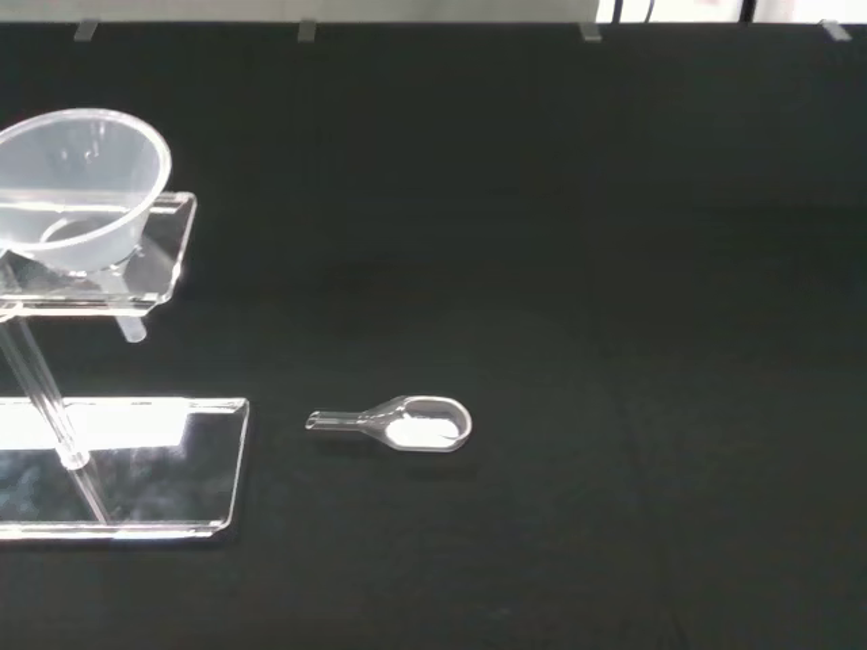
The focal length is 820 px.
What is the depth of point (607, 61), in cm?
88.4
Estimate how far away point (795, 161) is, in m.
0.77
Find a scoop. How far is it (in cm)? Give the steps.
Position in the image: (405, 424)
Opposite edges: (306, 423), (472, 423)
Size in pixels = 472 - 306 = 166 px
Real size: about 10.9 cm
Depth = focal length * real size / size in pixels = 820 * 10.9 / 166 = 53.8 cm
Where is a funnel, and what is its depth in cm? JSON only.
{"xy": [80, 183], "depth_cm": 38.2}
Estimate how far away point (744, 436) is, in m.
0.55
